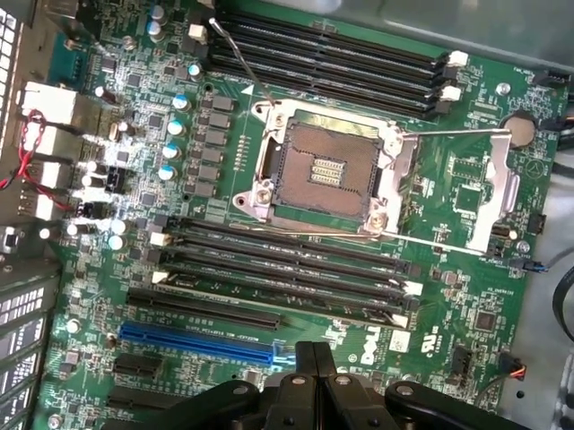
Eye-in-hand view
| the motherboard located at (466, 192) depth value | 0.223 m |
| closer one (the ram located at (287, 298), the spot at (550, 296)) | the ram located at (287, 298) |
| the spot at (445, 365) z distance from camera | 0.226 m |
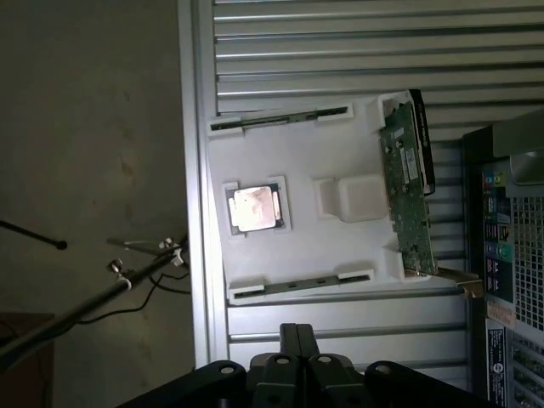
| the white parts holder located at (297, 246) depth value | 0.346 m |
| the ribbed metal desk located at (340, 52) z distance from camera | 0.353 m |
